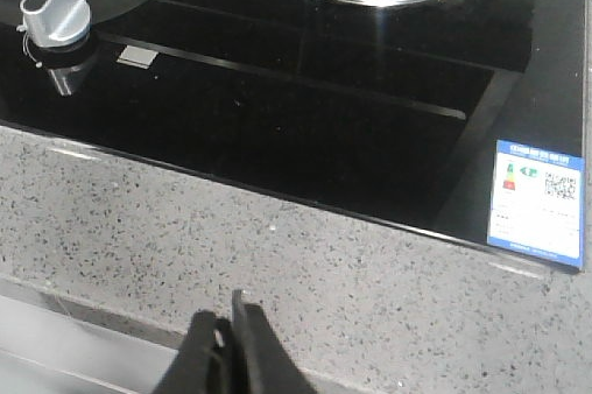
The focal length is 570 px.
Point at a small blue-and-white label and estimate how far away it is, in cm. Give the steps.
Location: (536, 202)
Opposite edges: (491, 199), (582, 209)
Size in the image = √((582 − 491)² + (209 − 199)²) = 92 px
Actual size ≈ 4.5 cm
Distance from the camera = focal length × actual size ÷ size in the image = 570 × 4.5 ÷ 92 = 27.9 cm
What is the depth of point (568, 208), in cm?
29.9
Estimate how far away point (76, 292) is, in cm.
29.0
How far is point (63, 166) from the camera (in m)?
0.33
